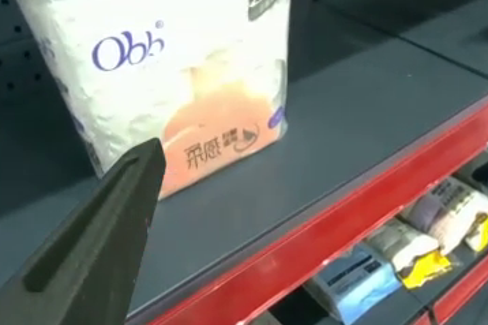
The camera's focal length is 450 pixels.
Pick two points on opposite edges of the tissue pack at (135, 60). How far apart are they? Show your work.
True size ≈ 15.8 cm
Endpoints: (45, 60), (286, 60)
Apparent size = 286 − 45 = 241 px
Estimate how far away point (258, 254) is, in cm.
30.9
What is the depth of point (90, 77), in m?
0.26
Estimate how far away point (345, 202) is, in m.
0.35
